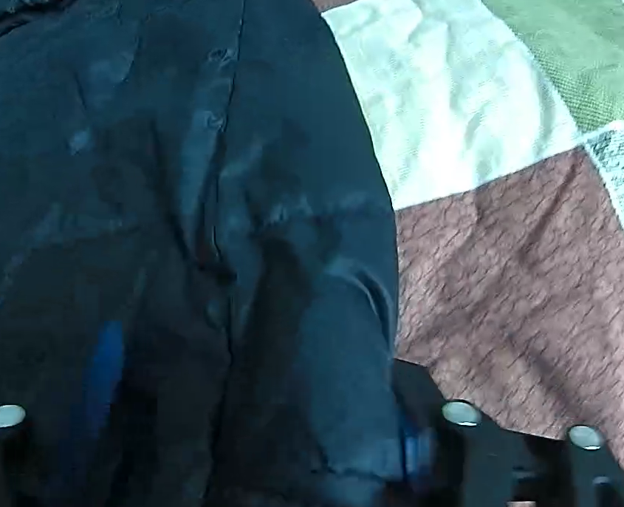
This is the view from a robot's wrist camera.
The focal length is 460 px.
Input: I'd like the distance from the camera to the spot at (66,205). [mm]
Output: In camera coordinates, the spot at (66,205) has a depth of 134 mm.
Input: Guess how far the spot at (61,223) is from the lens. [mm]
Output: The estimated depth of the spot at (61,223) from the camera is 131 mm.
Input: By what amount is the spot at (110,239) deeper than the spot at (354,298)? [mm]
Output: The range offset of the spot at (110,239) beyond the spot at (354,298) is 24 mm.
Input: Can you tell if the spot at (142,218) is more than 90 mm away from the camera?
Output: Yes.
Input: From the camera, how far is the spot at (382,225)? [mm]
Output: The z-distance from the camera to the spot at (382,225) is 117 mm.
